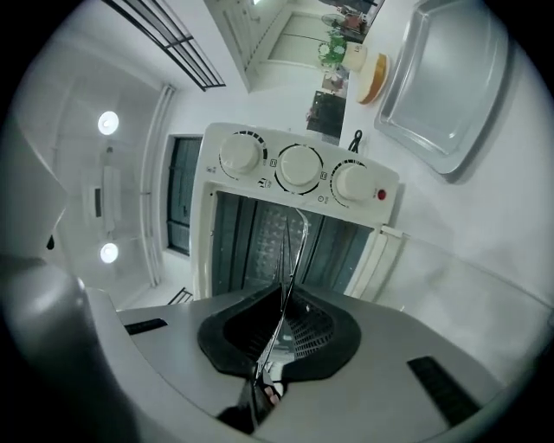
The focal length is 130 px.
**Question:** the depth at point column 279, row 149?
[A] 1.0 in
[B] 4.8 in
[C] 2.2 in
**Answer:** B

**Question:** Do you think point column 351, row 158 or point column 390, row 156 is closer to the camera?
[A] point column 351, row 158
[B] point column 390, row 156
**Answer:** A

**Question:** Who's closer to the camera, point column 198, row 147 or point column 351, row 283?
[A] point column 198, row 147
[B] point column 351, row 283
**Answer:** B

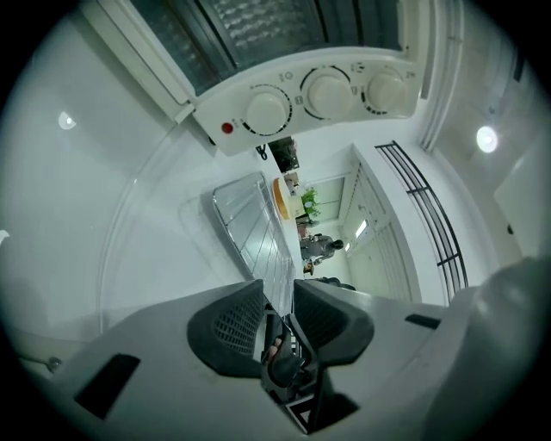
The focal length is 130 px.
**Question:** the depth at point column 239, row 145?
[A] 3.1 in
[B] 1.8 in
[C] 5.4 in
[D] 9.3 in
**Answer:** C

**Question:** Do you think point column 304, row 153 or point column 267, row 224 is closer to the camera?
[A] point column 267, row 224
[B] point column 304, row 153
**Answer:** A

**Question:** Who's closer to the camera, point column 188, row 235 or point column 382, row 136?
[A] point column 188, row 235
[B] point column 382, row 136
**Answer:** A

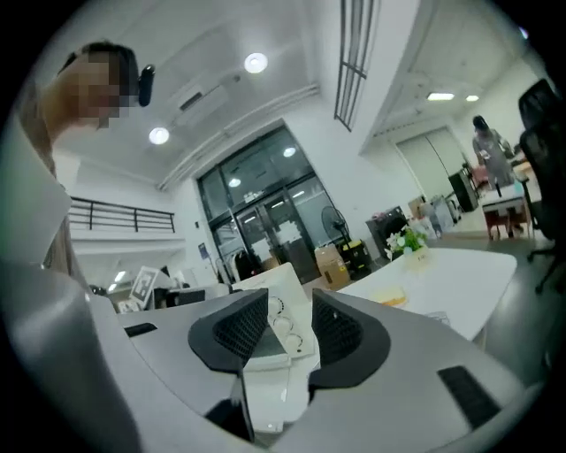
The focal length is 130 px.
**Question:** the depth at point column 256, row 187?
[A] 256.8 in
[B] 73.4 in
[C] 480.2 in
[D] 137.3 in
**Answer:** D

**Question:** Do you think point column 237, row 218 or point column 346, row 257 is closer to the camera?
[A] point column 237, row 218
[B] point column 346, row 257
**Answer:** B

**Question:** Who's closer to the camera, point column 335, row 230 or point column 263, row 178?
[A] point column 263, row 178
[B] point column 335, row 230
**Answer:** B

